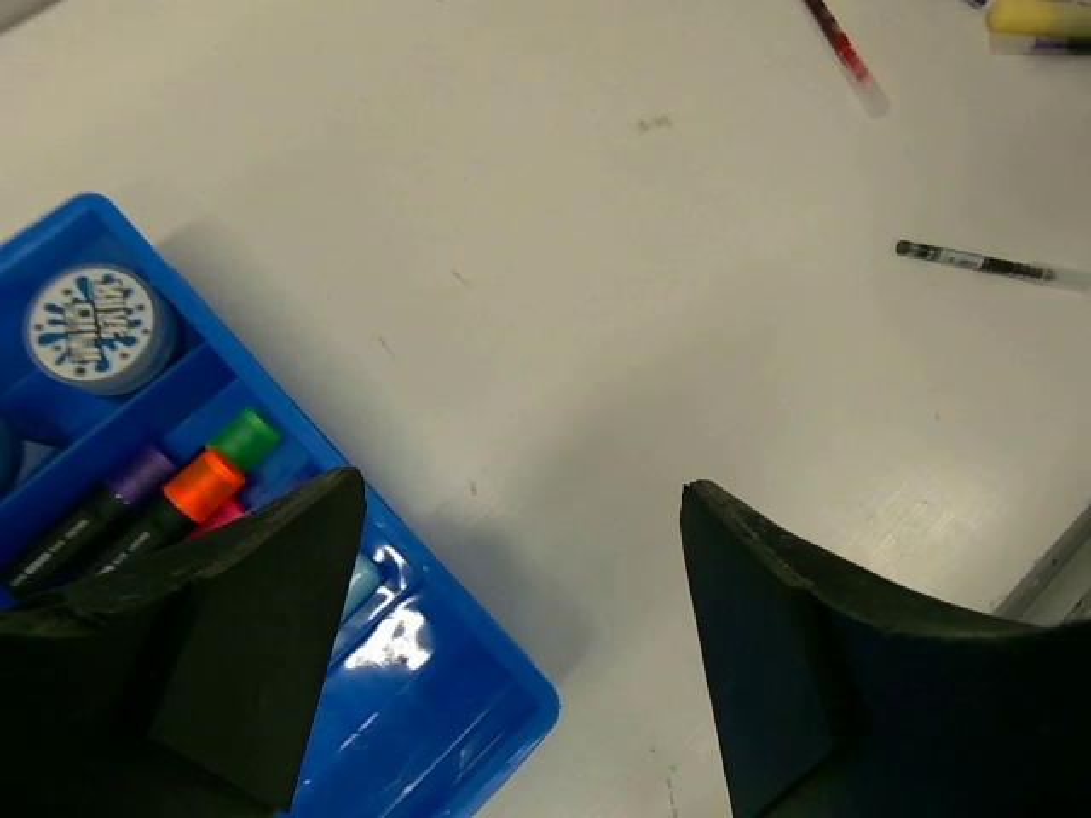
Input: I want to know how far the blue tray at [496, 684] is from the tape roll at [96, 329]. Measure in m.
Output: 0.280 metres
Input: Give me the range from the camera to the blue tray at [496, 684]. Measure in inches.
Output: 15.0 inches
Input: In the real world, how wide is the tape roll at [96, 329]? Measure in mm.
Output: 67 millimetres
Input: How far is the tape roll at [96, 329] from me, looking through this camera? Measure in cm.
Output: 32.6 centimetres
